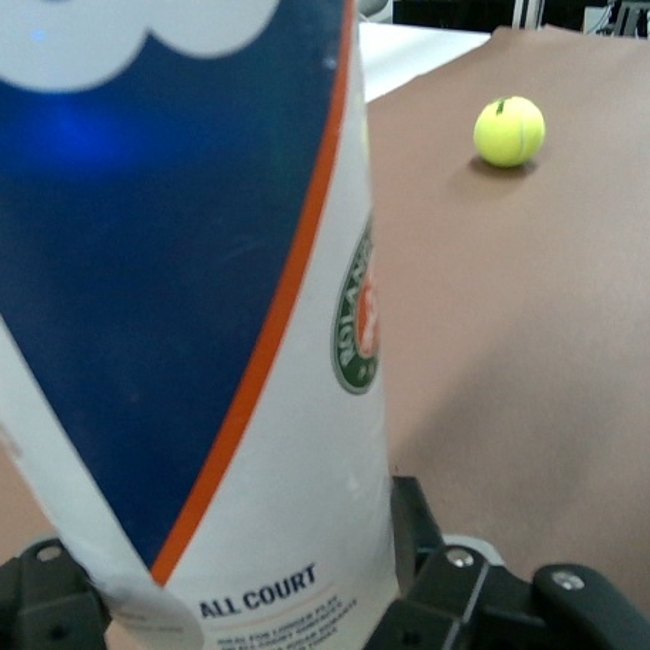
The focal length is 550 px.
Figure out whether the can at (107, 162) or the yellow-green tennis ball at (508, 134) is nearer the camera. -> That would be the can.
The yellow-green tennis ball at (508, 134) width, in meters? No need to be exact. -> Something like 0.07m.
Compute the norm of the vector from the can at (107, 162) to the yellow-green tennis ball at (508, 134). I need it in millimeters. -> That's roughly 559mm.
